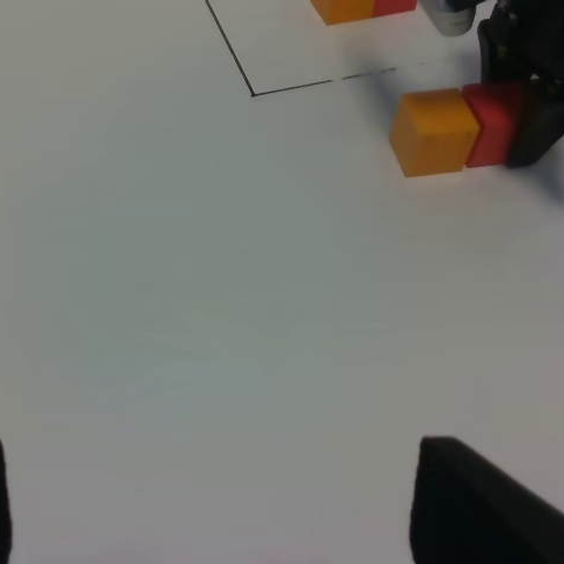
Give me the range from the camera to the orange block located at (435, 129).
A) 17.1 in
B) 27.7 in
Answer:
A)
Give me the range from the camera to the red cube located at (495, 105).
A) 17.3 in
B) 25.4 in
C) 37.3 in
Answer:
A)
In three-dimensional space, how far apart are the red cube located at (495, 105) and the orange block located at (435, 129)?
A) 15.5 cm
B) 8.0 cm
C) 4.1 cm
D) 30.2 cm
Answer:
C)
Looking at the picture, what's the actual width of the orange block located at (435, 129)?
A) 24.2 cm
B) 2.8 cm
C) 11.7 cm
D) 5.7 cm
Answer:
D)
